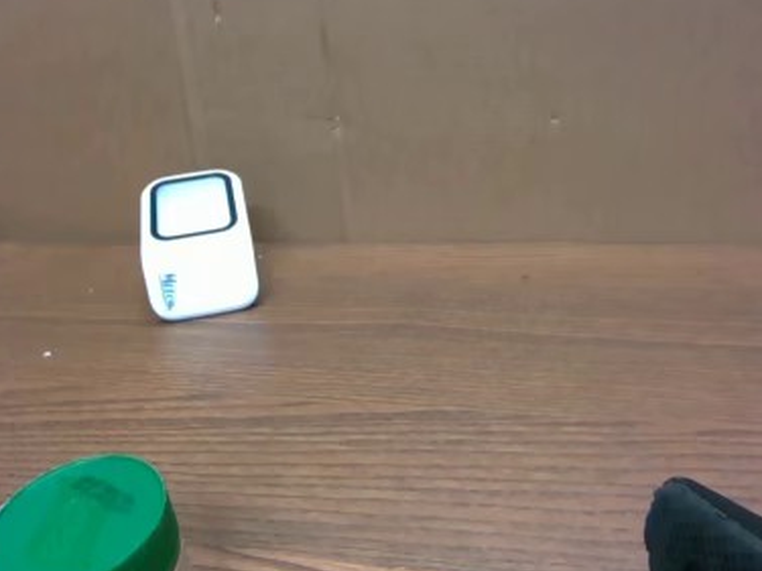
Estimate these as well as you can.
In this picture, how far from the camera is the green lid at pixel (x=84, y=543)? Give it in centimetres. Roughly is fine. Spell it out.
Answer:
twenty-three centimetres
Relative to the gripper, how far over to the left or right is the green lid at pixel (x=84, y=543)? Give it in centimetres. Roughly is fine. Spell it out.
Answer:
left nine centimetres
